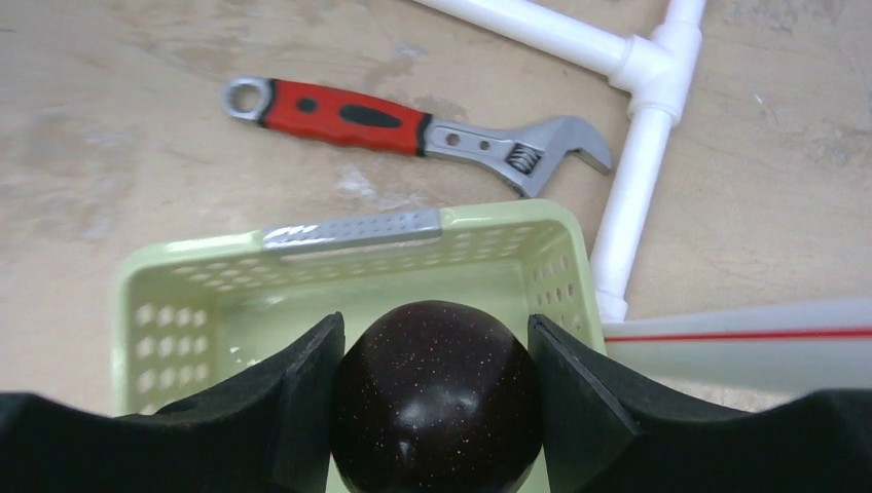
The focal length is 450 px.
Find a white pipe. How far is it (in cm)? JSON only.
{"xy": [783, 348], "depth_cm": 11.3}
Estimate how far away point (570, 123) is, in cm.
29.3
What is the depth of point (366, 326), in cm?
27.2
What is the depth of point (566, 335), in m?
0.122
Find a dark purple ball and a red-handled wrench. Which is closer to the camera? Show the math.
Dark purple ball: at (437, 406), depth: about 10.6 cm
Red-handled wrench: at (340, 117), depth: about 28.1 cm
Depths: 10.6 < 28.1
Closer to the camera: dark purple ball
